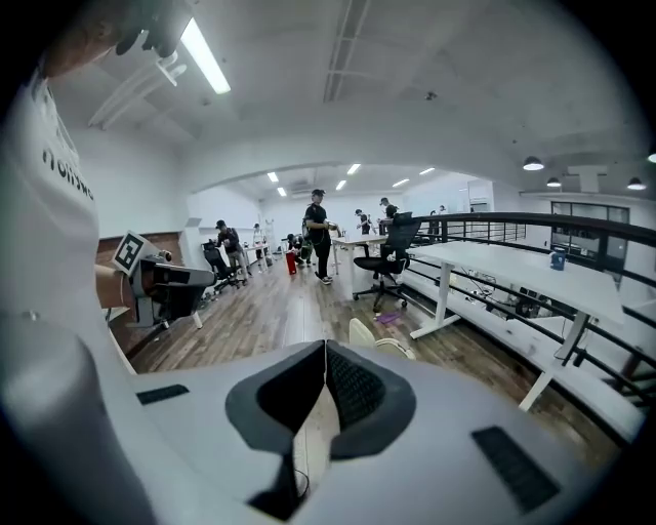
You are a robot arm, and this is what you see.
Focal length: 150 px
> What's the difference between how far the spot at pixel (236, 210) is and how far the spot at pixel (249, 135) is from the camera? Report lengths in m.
2.57 m
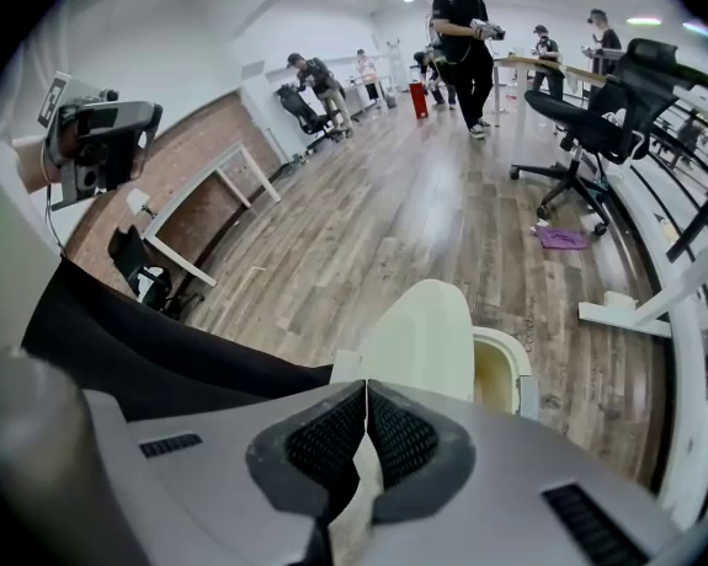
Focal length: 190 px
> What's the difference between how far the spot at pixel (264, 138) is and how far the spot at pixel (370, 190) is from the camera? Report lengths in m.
0.85 m
